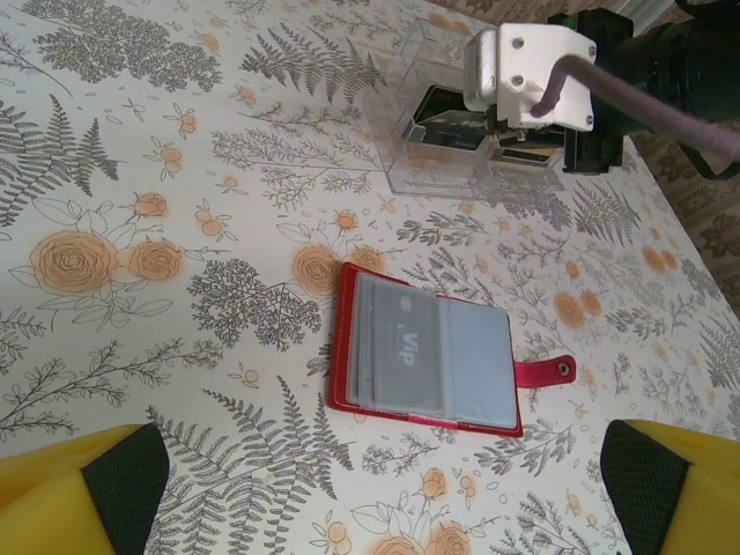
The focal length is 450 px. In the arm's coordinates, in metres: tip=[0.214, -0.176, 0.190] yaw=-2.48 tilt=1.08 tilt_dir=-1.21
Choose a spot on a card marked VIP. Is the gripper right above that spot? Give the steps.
Card marked VIP: at (407, 343)
Where the gripper would land: (214, 509)
Error right in the image ≈ 0.111 m
Error up in the image ≈ 0.107 m
Image right, in the arm's axes = (cos(yaw), sin(yaw)) = (cos(-2.48), sin(-2.48)) = (-0.789, -0.614)
Image up, in the arm's axes = (-sin(yaw), cos(yaw)) = (0.614, -0.789)
Move = error right × image right + error up × image up = 0.111 × (-0.789, -0.614) + 0.107 × (0.614, -0.789) = (-0.022, -0.153) m
New position = tip + move = (0.214, -0.176) + (-0.022, -0.153) = (0.192, -0.329) m
Length of the move = √((-0.022)² + (-0.153)²) = 0.155 m
Lined up (within 0.02 m)? 0.155 ≥ 0.02, so no
